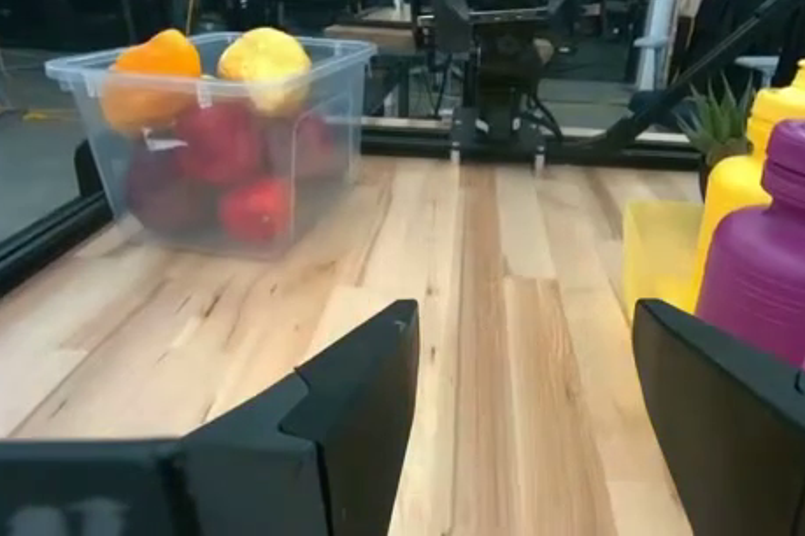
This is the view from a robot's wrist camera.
In the camera picture, the vertical way to aim at the yellow fruit at column 270, row 62 is up.
Measured left/right from the fingertips, the yellow fruit at column 270, row 62 sits 17.0 cm left.
The approach-axis offset between the TCP and the yellow fruit at column 270, row 62 is 33.9 cm.
